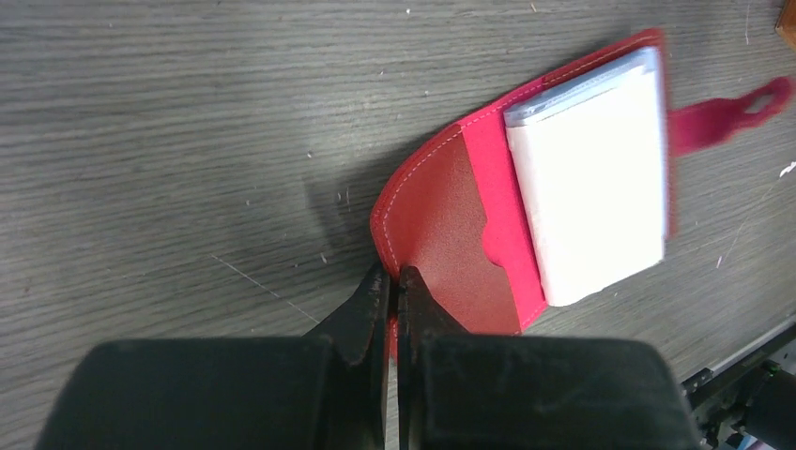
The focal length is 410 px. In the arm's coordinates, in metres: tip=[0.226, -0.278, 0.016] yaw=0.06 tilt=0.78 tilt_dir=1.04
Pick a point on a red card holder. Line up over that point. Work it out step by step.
Red card holder: at (449, 224)
Going straight down, the gripper lands at: (386, 272)
Error right in the image: about 0.023 m
Error up in the image: about 0.018 m
Image right, in the arm's axes = (cos(yaw), sin(yaw)) = (cos(0.06), sin(0.06)) = (0.998, 0.060)
Image up, in the arm's axes = (-sin(yaw), cos(yaw)) = (-0.060, 0.998)
Move = error right * image right + error up * image up = 0.023 * (0.998, 0.060) + 0.018 * (-0.060, 0.998) = (0.022, 0.019) m
New position = tip + move = (0.226, -0.278) + (0.022, 0.019) = (0.248, -0.259) m
Length of the move = sqrt(0.022^2 + 0.019^2) = 0.029 m
Lined up before the move (within 0.02 m)? 0.029 >= 0.02, so no
